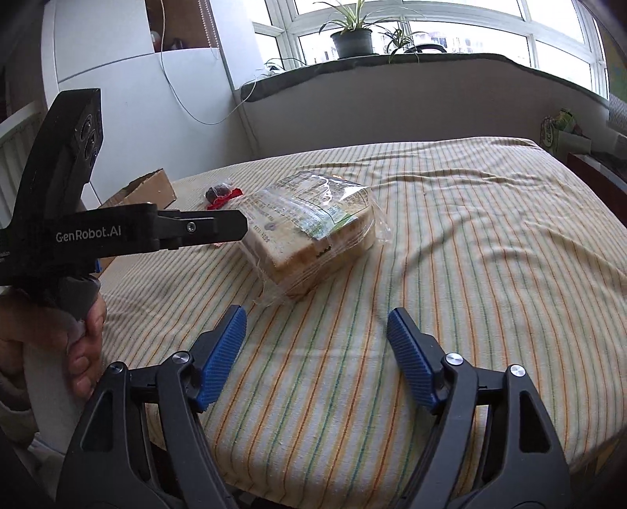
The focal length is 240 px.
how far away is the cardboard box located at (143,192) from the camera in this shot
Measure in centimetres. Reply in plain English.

The cardboard box located at (143,192) has a depth from the camera of 30.3 cm.

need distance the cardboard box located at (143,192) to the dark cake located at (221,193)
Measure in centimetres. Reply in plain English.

From the cardboard box located at (143,192) to the dark cake located at (221,193) it is 15.7 cm.

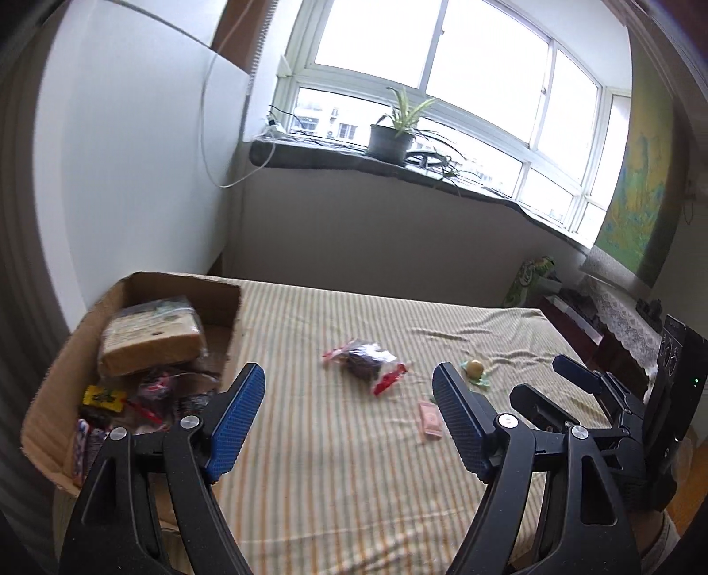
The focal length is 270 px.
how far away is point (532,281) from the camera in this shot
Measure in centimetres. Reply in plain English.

Point (532,281) has a depth from the camera of 88.5 cm.

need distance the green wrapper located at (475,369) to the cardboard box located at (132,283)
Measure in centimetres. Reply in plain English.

From the green wrapper located at (475,369) to the cardboard box located at (132,283) it is 44.9 cm.

